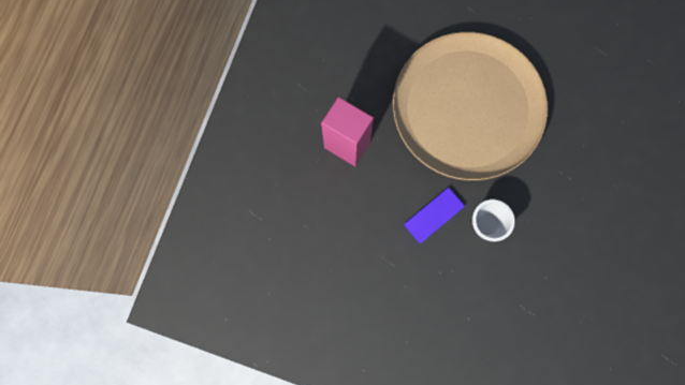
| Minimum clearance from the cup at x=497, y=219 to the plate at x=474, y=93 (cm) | 3 |
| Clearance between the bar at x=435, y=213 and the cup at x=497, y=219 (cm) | 2 |
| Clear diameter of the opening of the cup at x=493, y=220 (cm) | 4 |
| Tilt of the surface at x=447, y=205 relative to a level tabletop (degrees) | 0 |
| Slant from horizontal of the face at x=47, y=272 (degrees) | 90 |
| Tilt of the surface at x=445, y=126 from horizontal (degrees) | 0 |
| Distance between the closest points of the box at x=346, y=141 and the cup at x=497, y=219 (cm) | 16 |
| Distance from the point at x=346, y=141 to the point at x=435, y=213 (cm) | 17 |
